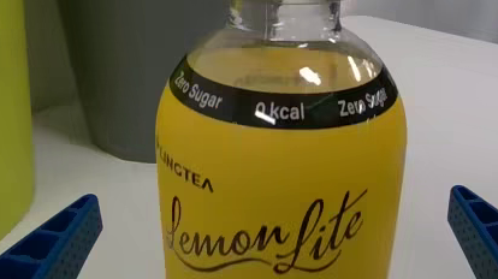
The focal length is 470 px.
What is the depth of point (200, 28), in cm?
33.6
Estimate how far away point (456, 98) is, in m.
0.531
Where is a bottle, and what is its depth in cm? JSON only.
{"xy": [280, 212], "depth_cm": 9.3}
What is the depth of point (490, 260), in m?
0.109
